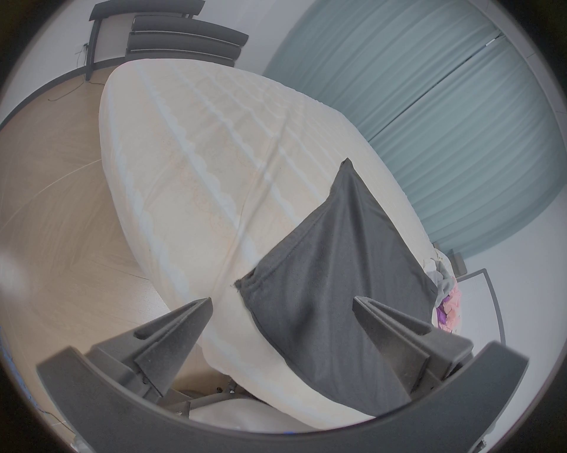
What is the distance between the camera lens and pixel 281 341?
0.11 m

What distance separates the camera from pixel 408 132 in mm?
1020

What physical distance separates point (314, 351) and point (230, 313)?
0.301 ft

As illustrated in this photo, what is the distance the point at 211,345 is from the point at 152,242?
0.333 ft

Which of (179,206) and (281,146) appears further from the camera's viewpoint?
(281,146)

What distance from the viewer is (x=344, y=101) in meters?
1.22

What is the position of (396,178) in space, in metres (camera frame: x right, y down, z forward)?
(1.135, -0.476, 1.281)

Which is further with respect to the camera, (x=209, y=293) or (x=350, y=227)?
(x=350, y=227)

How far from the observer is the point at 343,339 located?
14.8 cm

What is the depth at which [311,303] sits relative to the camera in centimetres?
14.3

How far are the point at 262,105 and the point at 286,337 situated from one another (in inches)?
16.66

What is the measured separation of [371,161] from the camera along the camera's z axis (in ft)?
2.22

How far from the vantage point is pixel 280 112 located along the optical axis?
324mm

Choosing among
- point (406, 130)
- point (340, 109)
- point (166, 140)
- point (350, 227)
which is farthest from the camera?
point (340, 109)

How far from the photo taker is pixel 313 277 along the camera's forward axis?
15.9 cm

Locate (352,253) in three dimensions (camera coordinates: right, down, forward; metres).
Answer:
(0.106, 0.041, 0.219)

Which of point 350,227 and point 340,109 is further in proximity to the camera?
point 340,109

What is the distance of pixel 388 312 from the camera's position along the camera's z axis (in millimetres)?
63

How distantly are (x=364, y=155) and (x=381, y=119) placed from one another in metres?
0.99

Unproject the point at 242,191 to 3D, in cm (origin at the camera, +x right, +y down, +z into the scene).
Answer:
(-4.5, -3.9, 16.6)

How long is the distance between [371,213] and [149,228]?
0.39 metres

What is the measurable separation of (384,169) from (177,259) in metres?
1.15

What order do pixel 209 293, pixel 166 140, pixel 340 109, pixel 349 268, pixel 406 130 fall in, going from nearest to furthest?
pixel 209 293, pixel 166 140, pixel 349 268, pixel 406 130, pixel 340 109
